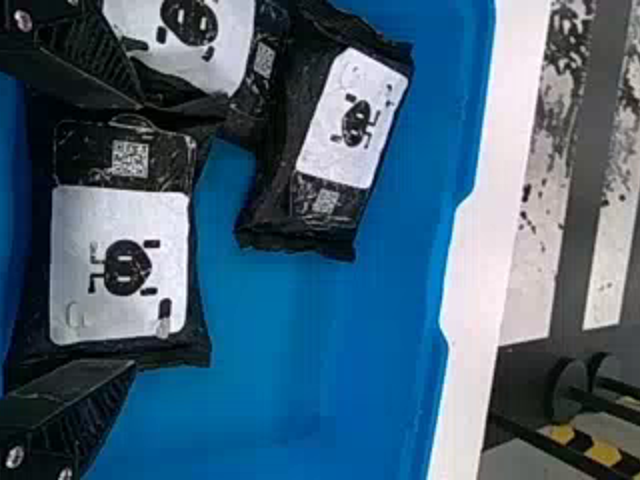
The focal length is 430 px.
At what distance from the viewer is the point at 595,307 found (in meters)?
2.276

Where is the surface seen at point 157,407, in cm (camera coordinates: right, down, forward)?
(-9.3, 9.5, 24.1)

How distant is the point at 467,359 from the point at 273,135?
0.280 meters

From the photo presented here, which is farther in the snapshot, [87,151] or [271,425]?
[271,425]

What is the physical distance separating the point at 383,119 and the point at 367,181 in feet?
0.121

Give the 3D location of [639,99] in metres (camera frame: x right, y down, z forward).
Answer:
(1.603, -0.713, 2.250)

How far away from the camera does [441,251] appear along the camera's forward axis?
25.5 centimetres

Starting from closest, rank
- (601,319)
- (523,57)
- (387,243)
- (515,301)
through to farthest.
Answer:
(387,243)
(523,57)
(515,301)
(601,319)

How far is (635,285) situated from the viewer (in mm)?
2528

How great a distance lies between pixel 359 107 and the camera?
9.48 inches

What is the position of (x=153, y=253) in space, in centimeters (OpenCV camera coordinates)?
(-7.8, 0.6, 19.9)

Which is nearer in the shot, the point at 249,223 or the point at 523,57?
the point at 249,223

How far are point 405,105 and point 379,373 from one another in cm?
16.6

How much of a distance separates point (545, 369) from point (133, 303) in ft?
7.414

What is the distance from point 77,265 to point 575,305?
240.0cm

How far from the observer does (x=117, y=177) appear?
0.610ft

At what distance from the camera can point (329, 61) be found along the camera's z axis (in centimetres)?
22.5

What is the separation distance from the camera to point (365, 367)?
0.277m

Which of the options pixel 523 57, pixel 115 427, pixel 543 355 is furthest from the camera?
pixel 543 355

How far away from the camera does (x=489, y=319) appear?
0.413 m

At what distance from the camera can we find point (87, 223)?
0.598 feet

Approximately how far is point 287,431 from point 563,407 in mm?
2306
